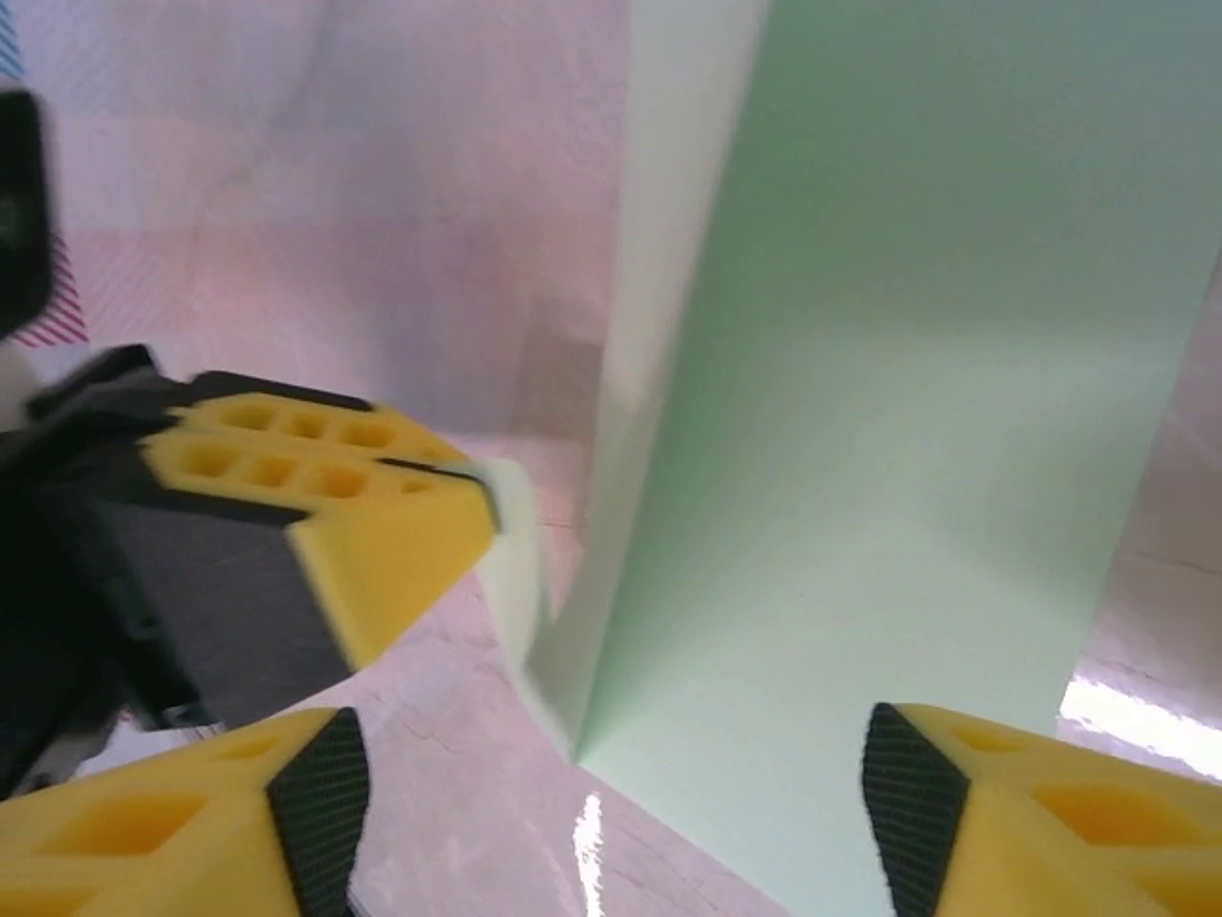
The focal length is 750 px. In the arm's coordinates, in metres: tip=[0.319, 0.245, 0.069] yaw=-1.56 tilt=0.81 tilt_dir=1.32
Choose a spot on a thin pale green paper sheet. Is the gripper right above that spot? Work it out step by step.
Thin pale green paper sheet: at (961, 247)
Spot straight below the gripper: (843, 597)
Gap right in the image ≈ 0.015 m
Gap up in the image ≈ 0.059 m
Image right, in the arm's axes = (cos(yaw), sin(yaw)) = (cos(-1.56), sin(-1.56)) = (0.011, -1.000)
Image up, in the arm's axes = (-sin(yaw), cos(yaw)) = (1.000, 0.011)
Move = gap right × image right + gap up × image up = 0.015 × (0.011, -1.000) + 0.059 × (1.000, 0.011) = (0.059, -0.014) m
New position = tip + move = (0.319, 0.245) + (0.059, -0.014) = (0.378, 0.231) m
Distance to move = √(0.059² + (-0.014)²) = 0.061 m
Lined up (within 0.02 m)? 0.061 ≥ 0.02, so no
